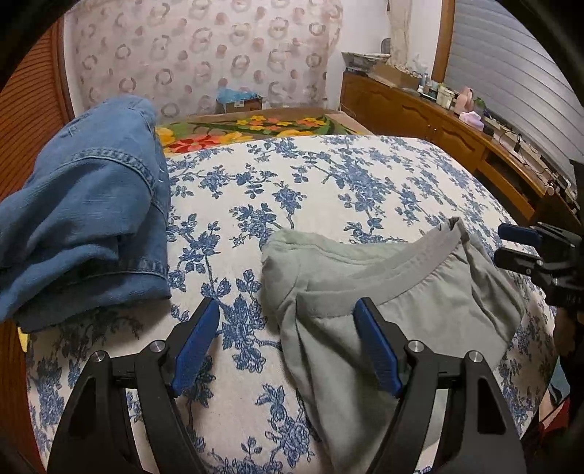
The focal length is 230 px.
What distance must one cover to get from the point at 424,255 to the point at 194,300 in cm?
17.0

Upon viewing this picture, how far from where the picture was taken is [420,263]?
0.15 meters

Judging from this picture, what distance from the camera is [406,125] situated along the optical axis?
1275 mm

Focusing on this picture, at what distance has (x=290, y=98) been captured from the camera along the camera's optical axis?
1696 millimetres

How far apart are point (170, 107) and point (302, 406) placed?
6.581ft

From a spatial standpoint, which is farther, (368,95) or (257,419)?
(368,95)

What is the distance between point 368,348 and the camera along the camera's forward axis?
9.1 centimetres

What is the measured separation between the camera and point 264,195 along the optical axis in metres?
0.21

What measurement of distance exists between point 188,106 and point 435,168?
1.85 meters

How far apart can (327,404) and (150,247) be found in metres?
0.14

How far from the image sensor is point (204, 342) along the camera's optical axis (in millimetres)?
92

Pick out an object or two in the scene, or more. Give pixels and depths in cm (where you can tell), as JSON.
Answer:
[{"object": "cardboard box", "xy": [239, 104], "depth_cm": 142.9}, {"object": "bright floral blanket", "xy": [255, 128], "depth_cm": 98.3}, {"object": "blue-flowered bedspread", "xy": [328, 190], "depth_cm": 22.4}, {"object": "patterned curtain", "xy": [204, 51]}, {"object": "long wooden dresser", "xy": [438, 124], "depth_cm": 102.7}, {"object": "grey-green pants", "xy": [383, 303], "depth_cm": 12.6}]

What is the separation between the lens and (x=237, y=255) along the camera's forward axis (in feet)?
0.54

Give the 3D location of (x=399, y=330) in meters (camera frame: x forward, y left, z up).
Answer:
(0.083, -0.048, -0.036)

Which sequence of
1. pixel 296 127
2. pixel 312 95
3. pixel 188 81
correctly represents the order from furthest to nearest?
pixel 312 95
pixel 188 81
pixel 296 127

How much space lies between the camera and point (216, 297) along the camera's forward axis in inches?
5.59

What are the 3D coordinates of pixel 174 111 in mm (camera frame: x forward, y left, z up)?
(1429, 913, 1097)

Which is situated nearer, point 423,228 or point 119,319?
point 119,319
